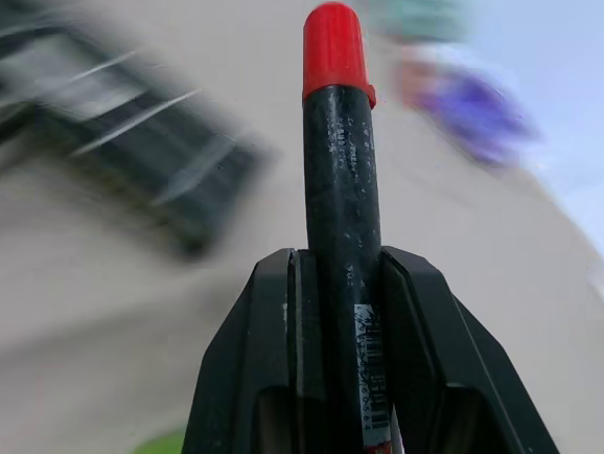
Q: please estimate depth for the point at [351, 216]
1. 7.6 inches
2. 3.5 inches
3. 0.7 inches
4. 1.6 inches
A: 2.
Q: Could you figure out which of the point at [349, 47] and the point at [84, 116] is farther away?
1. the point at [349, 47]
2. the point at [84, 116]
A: 2.
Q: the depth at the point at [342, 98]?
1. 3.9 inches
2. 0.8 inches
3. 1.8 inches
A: 1.
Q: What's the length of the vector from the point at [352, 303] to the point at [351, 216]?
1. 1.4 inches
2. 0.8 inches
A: 2.
